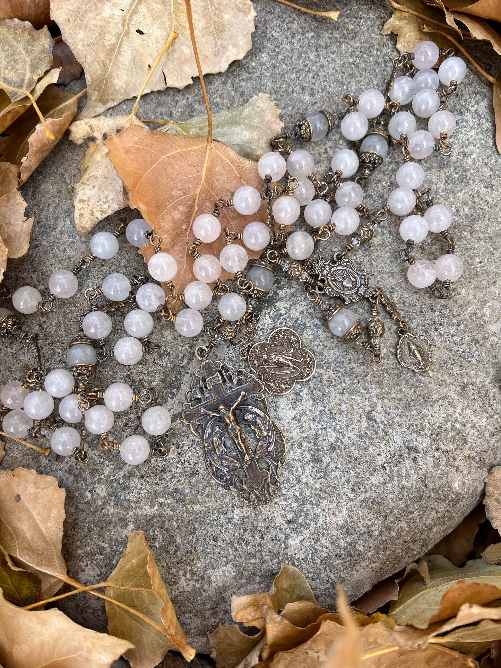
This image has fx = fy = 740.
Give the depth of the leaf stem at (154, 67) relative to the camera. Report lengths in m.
Maybe 0.252 m.
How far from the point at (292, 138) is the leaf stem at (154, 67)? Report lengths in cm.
About 5.4 cm.
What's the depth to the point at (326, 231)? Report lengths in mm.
256 mm or so.
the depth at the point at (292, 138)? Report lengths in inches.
I'd say 10.4 in.
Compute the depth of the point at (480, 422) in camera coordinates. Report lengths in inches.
That's 9.9 in.
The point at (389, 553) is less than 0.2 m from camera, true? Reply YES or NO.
NO
